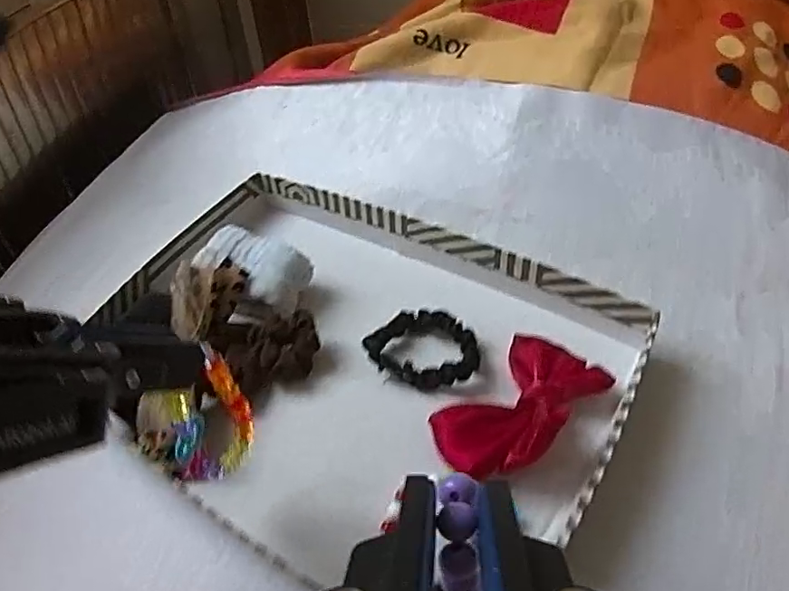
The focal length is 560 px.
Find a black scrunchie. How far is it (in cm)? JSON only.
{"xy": [408, 323], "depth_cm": 34.4}
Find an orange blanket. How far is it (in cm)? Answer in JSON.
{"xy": [630, 4], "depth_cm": 46.2}
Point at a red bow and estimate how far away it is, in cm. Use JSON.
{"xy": [479, 437], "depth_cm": 28.1}
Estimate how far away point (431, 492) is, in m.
0.12
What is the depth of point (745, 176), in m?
0.37
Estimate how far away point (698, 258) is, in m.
0.36
